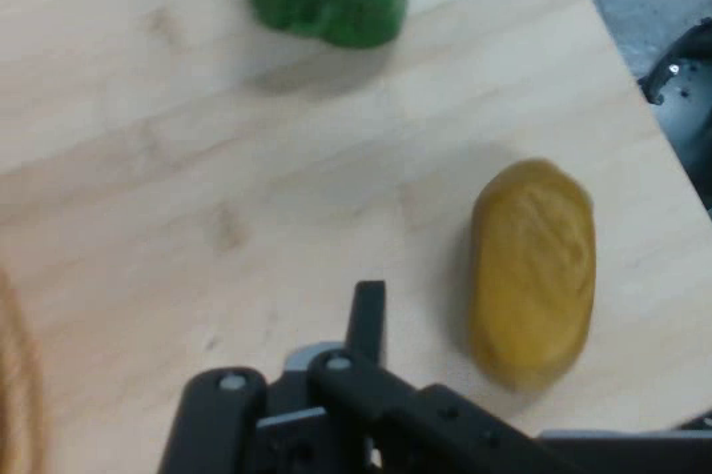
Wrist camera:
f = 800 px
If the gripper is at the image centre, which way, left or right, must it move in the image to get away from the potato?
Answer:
left
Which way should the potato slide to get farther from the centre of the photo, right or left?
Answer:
right
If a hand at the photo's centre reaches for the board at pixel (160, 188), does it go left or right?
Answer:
left
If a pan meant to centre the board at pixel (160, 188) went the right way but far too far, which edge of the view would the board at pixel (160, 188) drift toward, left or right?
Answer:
right
